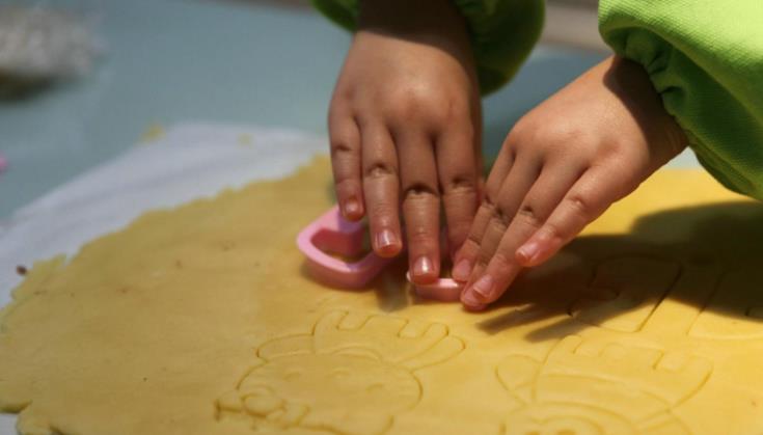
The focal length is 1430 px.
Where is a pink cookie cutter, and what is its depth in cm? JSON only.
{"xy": [353, 245], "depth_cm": 62.0}
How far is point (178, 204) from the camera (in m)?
0.70
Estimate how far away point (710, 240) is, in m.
0.60
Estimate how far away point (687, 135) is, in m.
0.56
